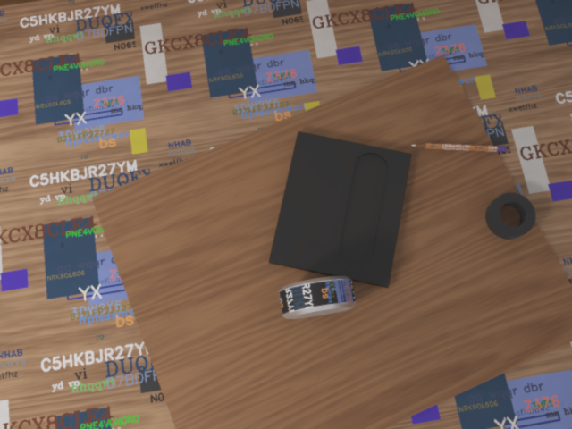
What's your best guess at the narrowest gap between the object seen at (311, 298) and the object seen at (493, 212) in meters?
About 0.193 m
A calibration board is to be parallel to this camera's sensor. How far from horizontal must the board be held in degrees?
About 14 deg
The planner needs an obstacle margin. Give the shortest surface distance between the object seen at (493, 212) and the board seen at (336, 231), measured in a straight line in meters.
About 0.105 m
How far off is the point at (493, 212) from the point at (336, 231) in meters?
About 0.194 m
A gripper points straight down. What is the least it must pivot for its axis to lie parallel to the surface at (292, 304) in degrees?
About 45 deg
